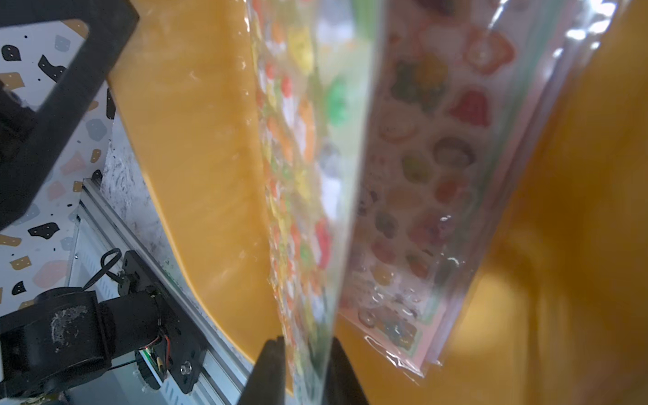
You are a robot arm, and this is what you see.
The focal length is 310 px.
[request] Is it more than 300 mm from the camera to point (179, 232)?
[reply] no
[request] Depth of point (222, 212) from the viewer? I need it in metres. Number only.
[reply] 0.175
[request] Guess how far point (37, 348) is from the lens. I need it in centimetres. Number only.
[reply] 27.8
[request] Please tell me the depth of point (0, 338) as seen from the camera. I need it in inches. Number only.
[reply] 10.7
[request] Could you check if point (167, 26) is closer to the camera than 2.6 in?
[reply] no
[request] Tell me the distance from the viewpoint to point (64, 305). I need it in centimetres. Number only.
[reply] 30.3
